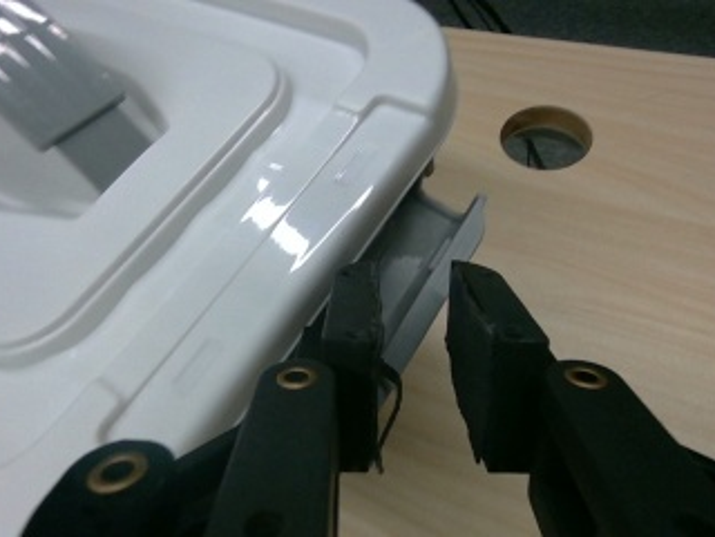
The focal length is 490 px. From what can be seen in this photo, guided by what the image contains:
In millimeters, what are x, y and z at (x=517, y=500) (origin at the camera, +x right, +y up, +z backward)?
(62, -89, -184)

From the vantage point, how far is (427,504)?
190 millimetres

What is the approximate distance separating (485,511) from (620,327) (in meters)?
0.097

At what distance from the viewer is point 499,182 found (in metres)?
0.262

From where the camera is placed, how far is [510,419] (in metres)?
0.075

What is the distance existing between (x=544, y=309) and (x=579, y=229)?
0.160 feet

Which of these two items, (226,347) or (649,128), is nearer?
(226,347)

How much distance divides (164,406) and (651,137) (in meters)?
0.276

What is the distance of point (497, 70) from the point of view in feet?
1.008

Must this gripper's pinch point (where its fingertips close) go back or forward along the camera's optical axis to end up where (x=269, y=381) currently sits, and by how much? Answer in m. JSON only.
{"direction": "back", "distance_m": 0.044}

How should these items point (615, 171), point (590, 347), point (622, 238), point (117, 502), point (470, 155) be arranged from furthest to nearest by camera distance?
point (470, 155) → point (615, 171) → point (622, 238) → point (590, 347) → point (117, 502)

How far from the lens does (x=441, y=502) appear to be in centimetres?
18.9

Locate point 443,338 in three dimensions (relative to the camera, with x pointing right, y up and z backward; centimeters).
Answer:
(4.0, -3.2, -22.3)

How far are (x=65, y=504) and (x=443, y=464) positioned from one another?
16.7 cm

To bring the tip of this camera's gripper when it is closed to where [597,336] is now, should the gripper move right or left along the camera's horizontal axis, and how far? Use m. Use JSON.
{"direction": "right", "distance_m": 0.093}

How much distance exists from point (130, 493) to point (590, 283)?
215 mm

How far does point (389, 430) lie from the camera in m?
0.207

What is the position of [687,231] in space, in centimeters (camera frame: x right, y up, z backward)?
(15.7, 1.8, -22.5)

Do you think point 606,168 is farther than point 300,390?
Yes

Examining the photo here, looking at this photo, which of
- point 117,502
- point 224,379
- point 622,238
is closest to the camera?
point 117,502

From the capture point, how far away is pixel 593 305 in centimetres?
21.6

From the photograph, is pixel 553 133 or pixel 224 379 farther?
pixel 553 133

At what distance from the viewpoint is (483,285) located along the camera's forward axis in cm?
8.9

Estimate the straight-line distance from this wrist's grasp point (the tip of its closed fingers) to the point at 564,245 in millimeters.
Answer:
153

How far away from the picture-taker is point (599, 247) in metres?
0.230

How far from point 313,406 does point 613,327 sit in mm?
189

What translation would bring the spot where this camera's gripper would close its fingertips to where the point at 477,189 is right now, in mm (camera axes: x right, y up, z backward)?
(53, 50, -150)
